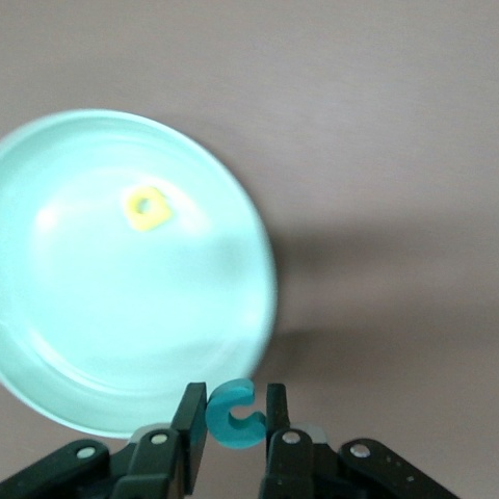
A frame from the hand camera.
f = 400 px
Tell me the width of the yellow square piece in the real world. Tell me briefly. Maybe 27 millimetres.
